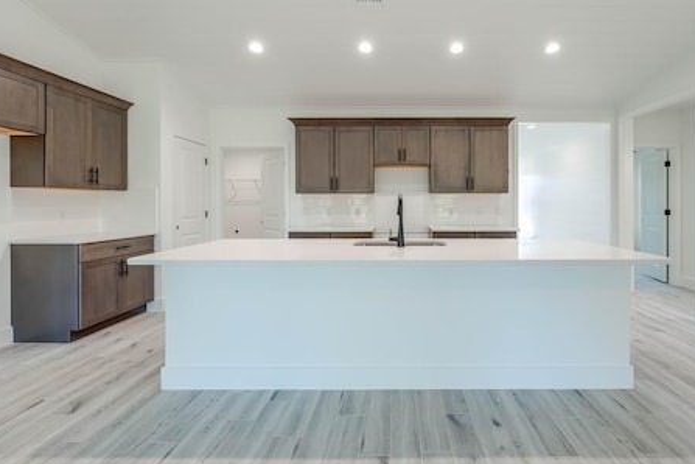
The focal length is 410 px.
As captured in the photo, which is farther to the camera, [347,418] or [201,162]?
[201,162]

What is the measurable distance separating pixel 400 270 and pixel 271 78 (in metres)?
3.40

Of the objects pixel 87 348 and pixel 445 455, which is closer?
pixel 445 455

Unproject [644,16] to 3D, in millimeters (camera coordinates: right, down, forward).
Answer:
(2743, -1984, 3387)

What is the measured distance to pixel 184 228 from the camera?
17.1ft

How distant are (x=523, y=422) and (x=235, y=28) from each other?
4.06m

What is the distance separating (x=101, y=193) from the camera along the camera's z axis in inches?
190

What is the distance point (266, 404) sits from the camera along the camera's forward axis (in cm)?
258

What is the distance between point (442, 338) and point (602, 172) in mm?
4302

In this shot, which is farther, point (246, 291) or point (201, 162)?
point (201, 162)

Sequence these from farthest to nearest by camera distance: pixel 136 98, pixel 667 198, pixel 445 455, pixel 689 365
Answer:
pixel 667 198 → pixel 136 98 → pixel 689 365 → pixel 445 455

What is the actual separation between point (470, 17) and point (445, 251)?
7.84ft

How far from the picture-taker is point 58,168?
3.89 meters

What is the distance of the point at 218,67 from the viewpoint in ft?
15.7

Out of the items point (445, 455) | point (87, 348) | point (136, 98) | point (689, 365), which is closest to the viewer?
point (445, 455)

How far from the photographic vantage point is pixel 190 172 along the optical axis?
536 centimetres

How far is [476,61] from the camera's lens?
171 inches

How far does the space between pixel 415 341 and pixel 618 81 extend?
4.21m

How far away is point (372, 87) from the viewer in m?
5.05

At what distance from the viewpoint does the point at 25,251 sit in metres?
3.82

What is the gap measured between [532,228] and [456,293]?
503 cm

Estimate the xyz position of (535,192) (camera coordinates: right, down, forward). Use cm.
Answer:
(330, -70, 681)

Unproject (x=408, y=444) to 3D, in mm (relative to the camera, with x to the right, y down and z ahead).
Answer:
(311, 1027, 2062)
